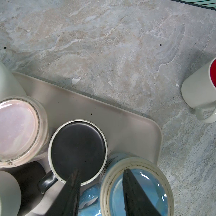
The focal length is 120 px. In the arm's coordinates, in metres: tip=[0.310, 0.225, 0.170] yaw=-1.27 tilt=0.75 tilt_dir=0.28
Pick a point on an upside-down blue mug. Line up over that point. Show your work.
Upside-down blue mug: pixel (153, 188)
Going straight down, the gripper lands at: (99, 163)
Error right in the picture ≈ 0.060 m
Error up in the picture ≈ -0.022 m
Picture right, in the arm's axes = (cos(yaw), sin(yaw)) = (cos(-1.27), sin(-1.27)) = (0.296, -0.955)
Picture up, in the arm's axes = (-sin(yaw), cos(yaw)) = (0.955, 0.296)
Move = error right * picture right + error up * picture up = 0.060 * (0.296, -0.955) + (-0.022) * (0.955, 0.296) = (-0.003, -0.064) m
New position = tip + move = (0.310, 0.225) + (-0.003, -0.064) = (0.307, 0.161) m
Distance to move = sqrt((-0.003)^2 + (-0.064)^2) = 0.064 m
Lined up to begin with (within 0.02 m)? 0.064 >= 0.02, so no
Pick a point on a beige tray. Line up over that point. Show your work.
Beige tray: pixel (120, 120)
Going straight down, the gripper lands at: (99, 163)
Error right in the picture ≈ 0.047 m
Error up in the picture ≈ 0.073 m
Picture right, in the arm's axes = (cos(yaw), sin(yaw)) = (cos(-1.27), sin(-1.27)) = (0.296, -0.955)
Picture up, in the arm's axes = (-sin(yaw), cos(yaw)) = (0.955, 0.296)
Move = error right * picture right + error up * picture up = 0.047 * (0.296, -0.955) + 0.073 * (0.955, 0.296) = (0.084, -0.023) m
New position = tip + move = (0.310, 0.225) + (0.084, -0.023) = (0.394, 0.202) m
Distance to move = sqrt(0.084^2 + (-0.023)^2) = 0.087 m
Lined up to begin with (within 0.02 m)? 0.087 >= 0.02, so no
